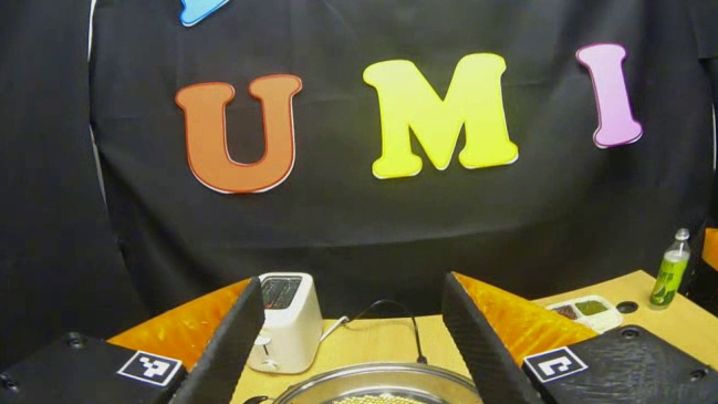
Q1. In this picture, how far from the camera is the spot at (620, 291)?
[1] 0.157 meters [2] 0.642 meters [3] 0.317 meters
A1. [2]

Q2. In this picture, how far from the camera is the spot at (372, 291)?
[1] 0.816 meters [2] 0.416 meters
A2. [1]

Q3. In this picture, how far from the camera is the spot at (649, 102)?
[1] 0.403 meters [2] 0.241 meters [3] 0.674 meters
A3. [3]

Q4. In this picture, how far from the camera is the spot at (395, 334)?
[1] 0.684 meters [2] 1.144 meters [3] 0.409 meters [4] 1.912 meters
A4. [1]

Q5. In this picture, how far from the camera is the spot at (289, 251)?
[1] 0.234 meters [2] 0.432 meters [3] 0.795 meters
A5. [3]

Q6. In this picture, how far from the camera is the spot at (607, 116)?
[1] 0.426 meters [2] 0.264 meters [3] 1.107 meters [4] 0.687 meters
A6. [4]

